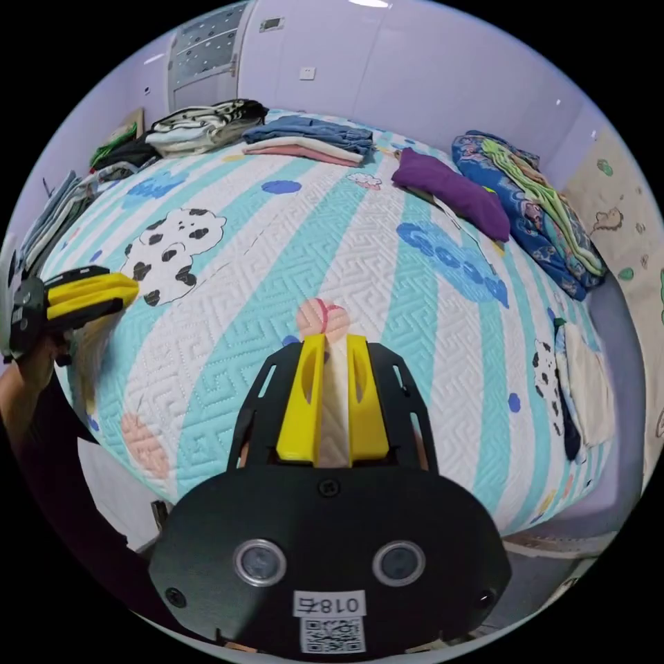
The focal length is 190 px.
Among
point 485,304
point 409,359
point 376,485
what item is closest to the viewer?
point 376,485

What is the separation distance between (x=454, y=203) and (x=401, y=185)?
0.461ft

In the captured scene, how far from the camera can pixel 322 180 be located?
337 mm

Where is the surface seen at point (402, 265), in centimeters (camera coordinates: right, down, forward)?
(9.7, -10.6, 25.7)

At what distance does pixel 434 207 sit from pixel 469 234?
0.364ft

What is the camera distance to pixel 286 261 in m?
0.22

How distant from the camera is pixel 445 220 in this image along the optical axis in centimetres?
36.3

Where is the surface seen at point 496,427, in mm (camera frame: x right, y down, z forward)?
(206, 111, 180)

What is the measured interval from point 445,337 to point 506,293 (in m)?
0.26

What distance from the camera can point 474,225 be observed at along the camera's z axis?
0.40 m

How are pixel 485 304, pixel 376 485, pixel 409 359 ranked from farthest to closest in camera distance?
pixel 485 304 > pixel 409 359 > pixel 376 485

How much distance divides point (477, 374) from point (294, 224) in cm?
32.5

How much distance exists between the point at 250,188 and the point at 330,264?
26.5cm

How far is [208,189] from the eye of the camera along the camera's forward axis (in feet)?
0.92

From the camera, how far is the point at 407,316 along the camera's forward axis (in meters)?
0.22

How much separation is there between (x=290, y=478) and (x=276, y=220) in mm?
309

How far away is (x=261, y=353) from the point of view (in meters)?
0.16

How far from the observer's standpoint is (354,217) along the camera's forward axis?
288 mm

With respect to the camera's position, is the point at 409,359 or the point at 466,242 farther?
the point at 466,242

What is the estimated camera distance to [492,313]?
263mm

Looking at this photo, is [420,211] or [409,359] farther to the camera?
[420,211]

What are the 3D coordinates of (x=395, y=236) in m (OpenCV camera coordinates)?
(0.103, -0.170, 0.287)
